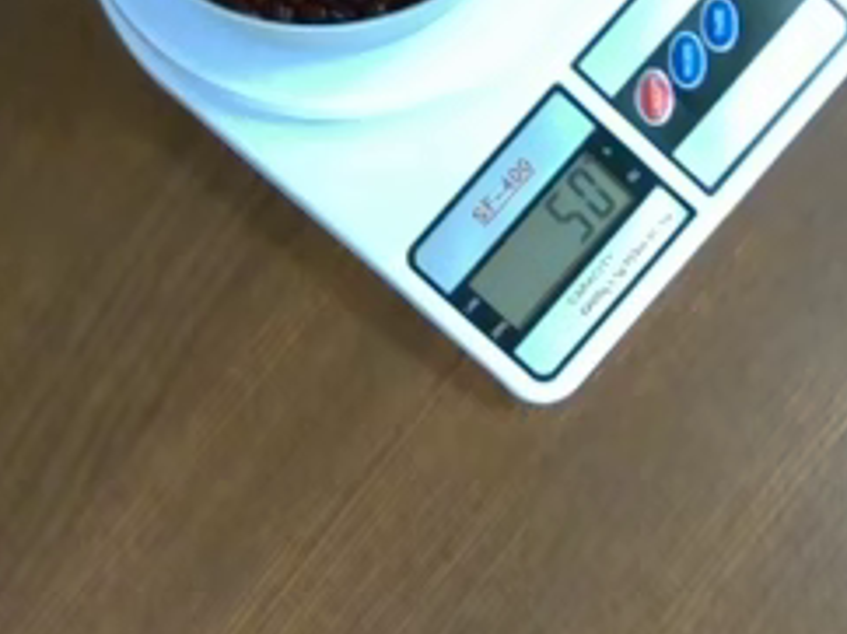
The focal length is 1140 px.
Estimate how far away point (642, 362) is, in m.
0.345
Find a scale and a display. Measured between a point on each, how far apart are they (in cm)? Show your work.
Scale: at (530, 145), depth ≈ 32.7 cm
Display: at (582, 204), depth ≈ 32.9 cm
Offset across the image ≈ 2.3 cm
Depth offset = 32.9 − 32.7 = 0.2 cm
Total distance = √(offset across the image² + depth offset²) = √(2.3² + 0.2²) = 2.3 cm
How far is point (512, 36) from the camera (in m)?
0.323
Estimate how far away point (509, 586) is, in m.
0.343
